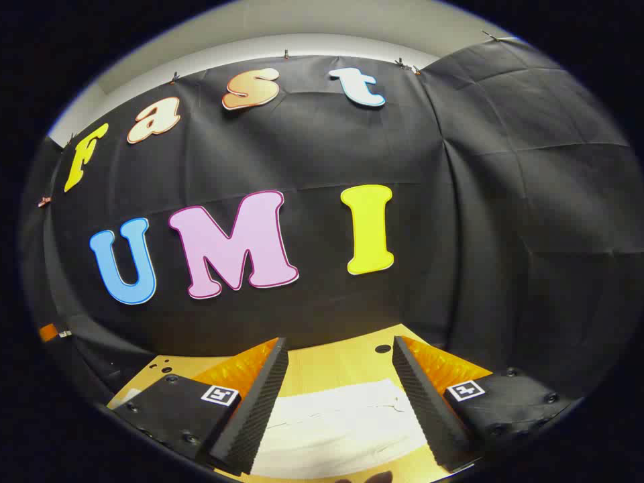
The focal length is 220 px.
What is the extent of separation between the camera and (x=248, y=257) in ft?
1.993

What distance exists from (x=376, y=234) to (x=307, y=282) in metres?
0.282

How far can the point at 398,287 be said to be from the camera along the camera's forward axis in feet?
2.478

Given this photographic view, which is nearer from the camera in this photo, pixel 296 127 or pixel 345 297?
pixel 296 127

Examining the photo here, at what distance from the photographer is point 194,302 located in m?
0.595

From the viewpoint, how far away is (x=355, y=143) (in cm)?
61.4

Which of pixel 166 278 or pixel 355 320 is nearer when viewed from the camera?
pixel 166 278

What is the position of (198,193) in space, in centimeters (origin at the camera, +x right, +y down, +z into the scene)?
(-36.8, -16.2, 54.8)

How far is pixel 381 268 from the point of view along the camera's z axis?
2.339ft

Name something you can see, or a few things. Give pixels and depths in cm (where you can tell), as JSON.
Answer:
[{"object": "trousers", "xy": [341, 426]}, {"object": "tabletop", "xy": [335, 365], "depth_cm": 58.4}]

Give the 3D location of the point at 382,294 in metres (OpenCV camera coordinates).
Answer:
(0.219, 0.222, 0.745)

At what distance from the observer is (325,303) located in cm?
69.7

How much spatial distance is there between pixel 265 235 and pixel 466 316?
81.8 cm

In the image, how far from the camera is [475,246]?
65.4 centimetres

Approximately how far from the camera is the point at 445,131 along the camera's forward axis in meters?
0.676

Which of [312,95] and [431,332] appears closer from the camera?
[312,95]

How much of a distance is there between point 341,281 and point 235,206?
42.6 centimetres

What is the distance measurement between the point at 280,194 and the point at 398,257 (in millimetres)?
467
